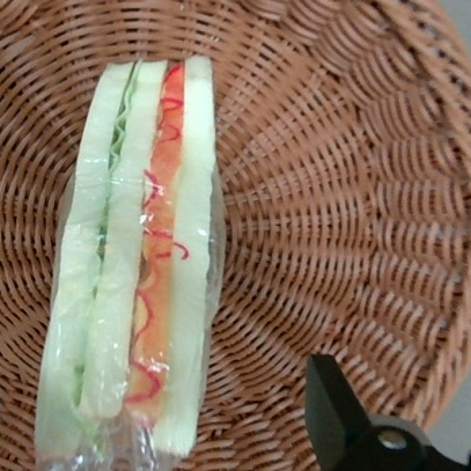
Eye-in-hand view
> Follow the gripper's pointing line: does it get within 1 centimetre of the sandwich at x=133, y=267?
No
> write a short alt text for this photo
a plastic-wrapped sandwich lying in a round brown woven basket.
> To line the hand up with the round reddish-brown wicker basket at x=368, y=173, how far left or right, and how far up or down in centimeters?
Right: 9.7 centimetres, up: 4.6 centimetres
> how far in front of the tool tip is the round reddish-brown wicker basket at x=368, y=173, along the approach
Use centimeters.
9.8 centimetres
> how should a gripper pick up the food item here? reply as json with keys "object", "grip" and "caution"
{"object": "wrapped sandwich", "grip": "hold it gently across its two outer sides", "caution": "don't squeeze hard, it looks soft and could get squashed"}
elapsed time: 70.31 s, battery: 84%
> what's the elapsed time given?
70.31 s
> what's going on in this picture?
a sandwich with pale bread and green and orange-red layers sits in clear wrap inside a wicker basket, with part of a black gripper showing at the bottom right.
